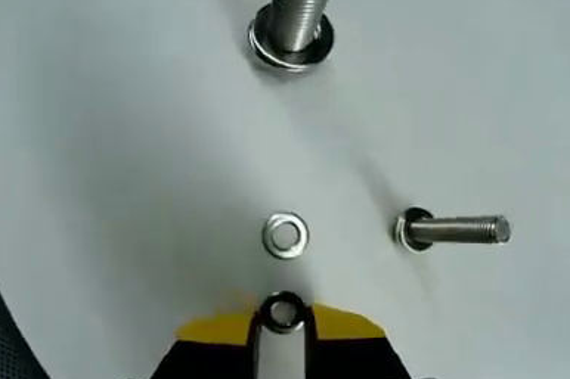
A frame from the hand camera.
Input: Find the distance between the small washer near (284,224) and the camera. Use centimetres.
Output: About 13.1 cm
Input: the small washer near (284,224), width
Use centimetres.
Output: About 1.9 cm
